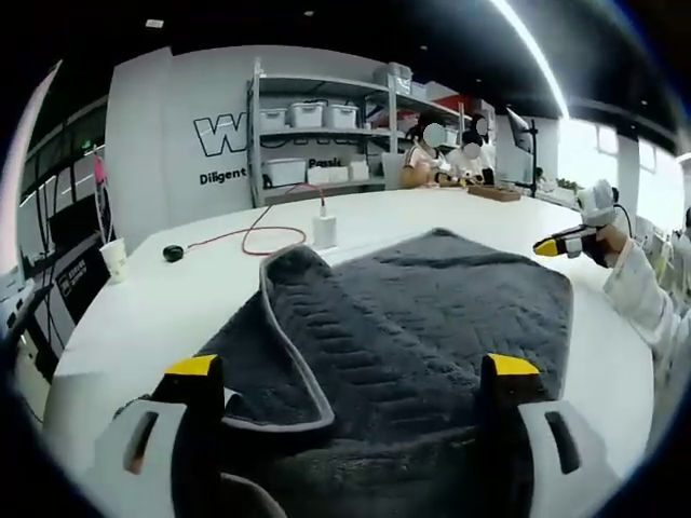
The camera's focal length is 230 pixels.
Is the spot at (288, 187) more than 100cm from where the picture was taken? yes
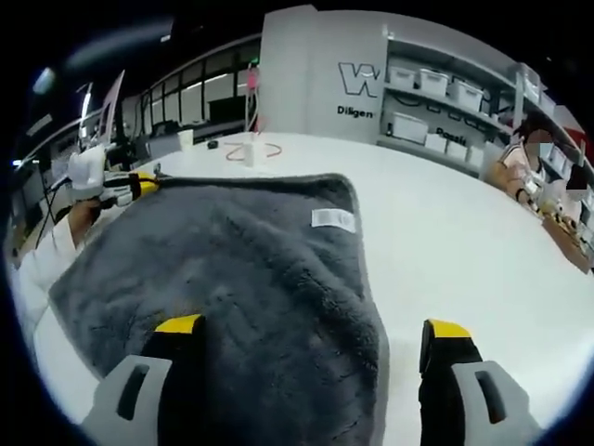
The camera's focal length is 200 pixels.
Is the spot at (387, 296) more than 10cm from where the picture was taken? yes
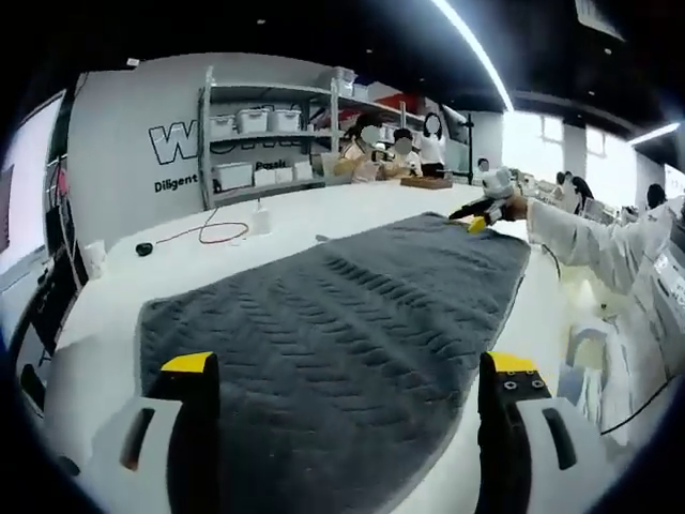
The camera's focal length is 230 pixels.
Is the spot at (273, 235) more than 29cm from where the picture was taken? yes
